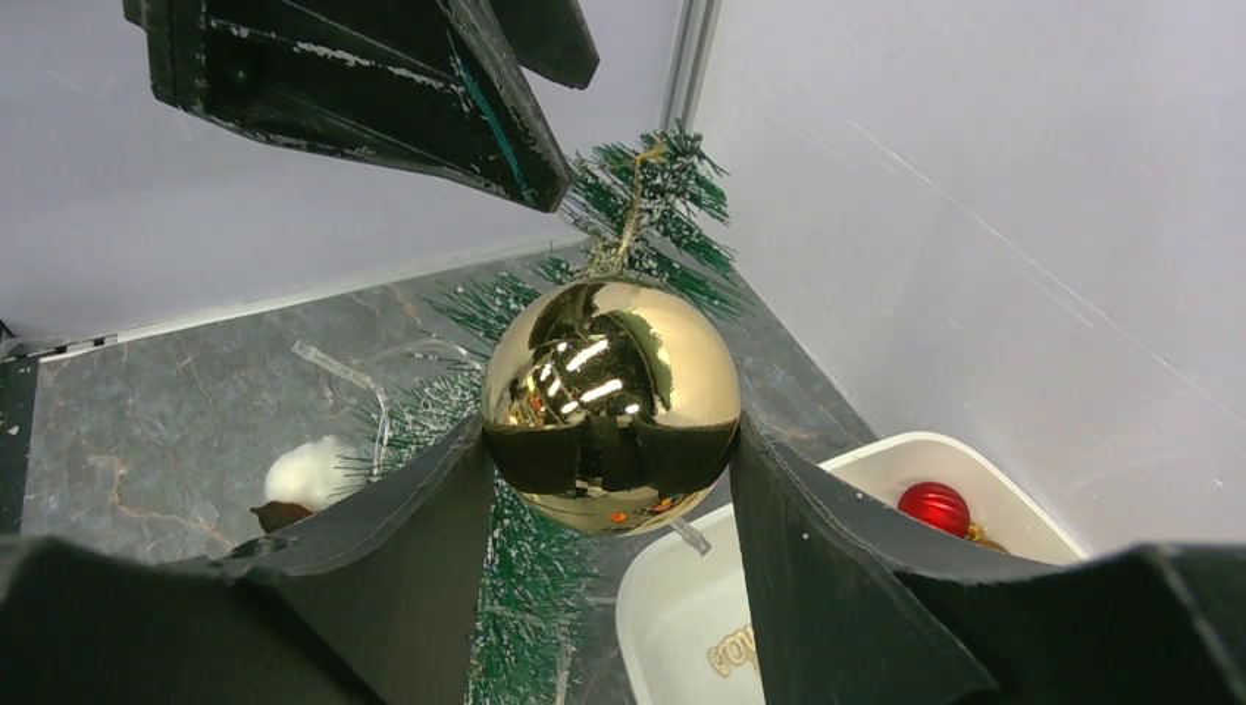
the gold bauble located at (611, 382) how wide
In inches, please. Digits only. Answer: 2.1
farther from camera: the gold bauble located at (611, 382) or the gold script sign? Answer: gold script sign
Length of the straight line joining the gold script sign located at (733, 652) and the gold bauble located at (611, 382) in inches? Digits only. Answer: 16.6
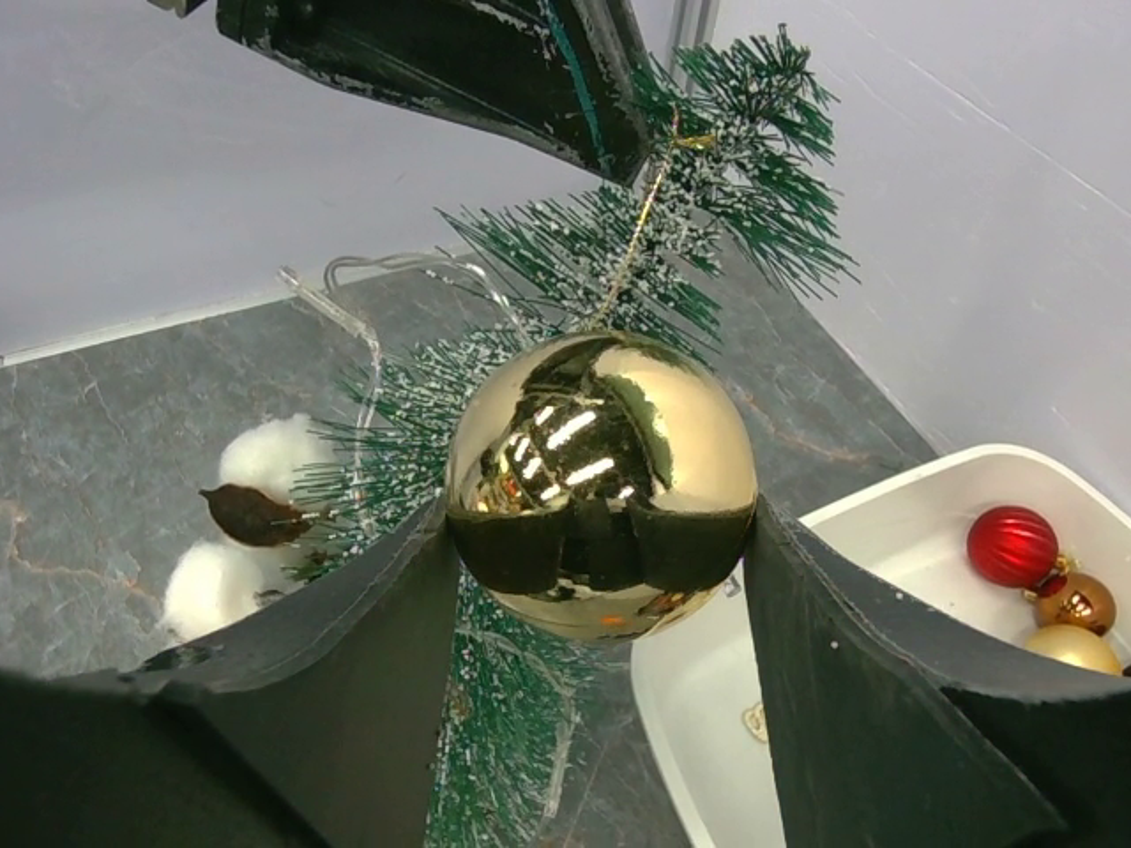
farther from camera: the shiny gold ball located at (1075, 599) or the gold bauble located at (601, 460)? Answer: shiny gold ball
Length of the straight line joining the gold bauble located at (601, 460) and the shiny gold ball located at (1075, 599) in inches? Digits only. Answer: 19.7
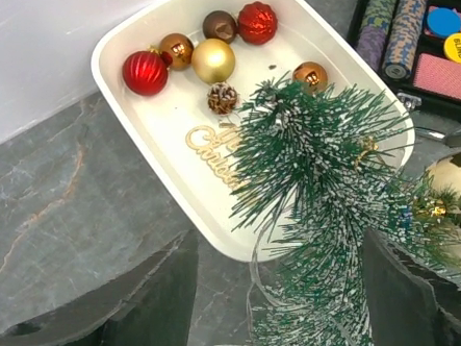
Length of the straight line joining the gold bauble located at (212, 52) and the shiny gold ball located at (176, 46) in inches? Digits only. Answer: 2.1
